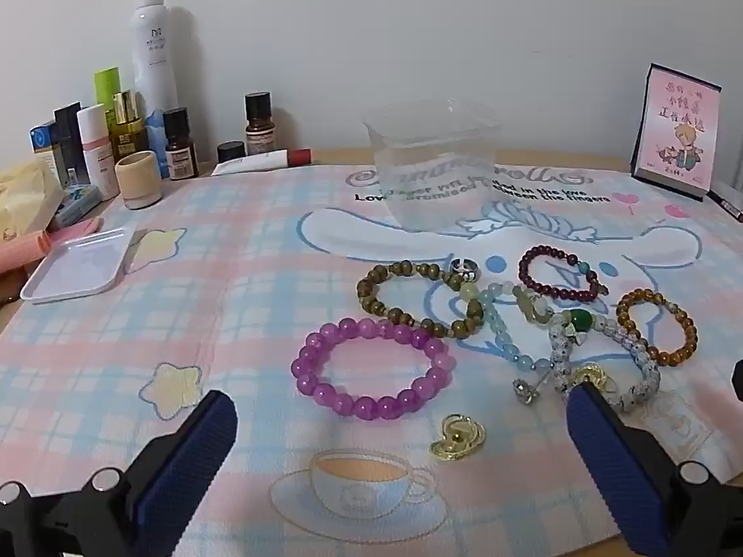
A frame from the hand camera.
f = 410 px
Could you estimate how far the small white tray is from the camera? 0.251 m
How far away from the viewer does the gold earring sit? 0.160 m
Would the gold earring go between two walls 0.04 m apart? yes
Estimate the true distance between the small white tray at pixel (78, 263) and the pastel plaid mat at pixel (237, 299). 0.168 m
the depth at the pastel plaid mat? 0.228 m
